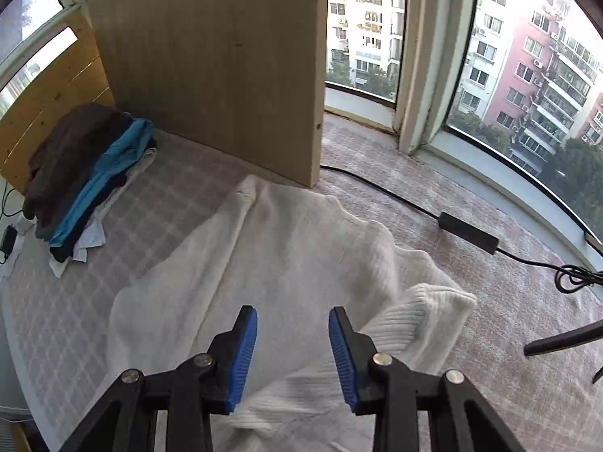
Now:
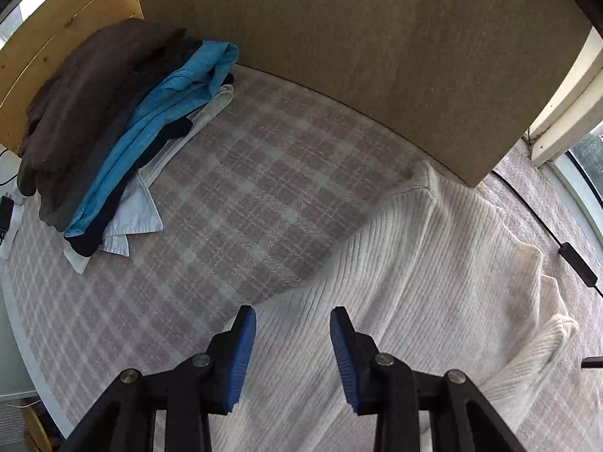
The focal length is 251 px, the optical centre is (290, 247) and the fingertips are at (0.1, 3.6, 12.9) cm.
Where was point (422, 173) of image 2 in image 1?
[241, 181]
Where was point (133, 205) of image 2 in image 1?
[91, 229]
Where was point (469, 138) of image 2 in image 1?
[287, 149]
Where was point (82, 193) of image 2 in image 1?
[61, 218]
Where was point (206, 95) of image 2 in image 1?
[135, 157]
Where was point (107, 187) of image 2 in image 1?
[76, 216]
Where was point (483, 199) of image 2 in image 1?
[310, 191]
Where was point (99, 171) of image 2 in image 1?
[72, 205]
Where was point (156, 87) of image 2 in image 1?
[104, 153]
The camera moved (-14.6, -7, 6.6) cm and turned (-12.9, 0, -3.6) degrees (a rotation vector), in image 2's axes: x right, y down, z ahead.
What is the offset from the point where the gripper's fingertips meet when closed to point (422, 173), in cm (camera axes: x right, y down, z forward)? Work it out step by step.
In image 1: (241, 181)
Lens distortion: too large to triangulate
Estimated depth ≈ 18.1 cm
Right of the camera ≈ 10.9 cm
Down from the camera ≈ -6.2 cm
Offset = (right, down, depth) − fingertips = (10.9, -6.2, 18.1) − (0.1, 3.6, 12.9) = (10.8, -9.8, 5.2) cm
Between the fingers? no
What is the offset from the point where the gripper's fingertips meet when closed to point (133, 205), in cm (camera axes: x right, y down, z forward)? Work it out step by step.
In image 1: (91, 229)
Lens distortion: too large to triangulate
Estimated depth ≈ 21.7 cm
Right of the camera ≈ -16.0 cm
Down from the camera ≈ -4.3 cm
Offset = (right, down, depth) − fingertips = (-16.0, -4.3, 21.7) − (0.1, 3.6, 12.9) = (-16.1, -7.9, 8.8) cm
Between the fingers? no
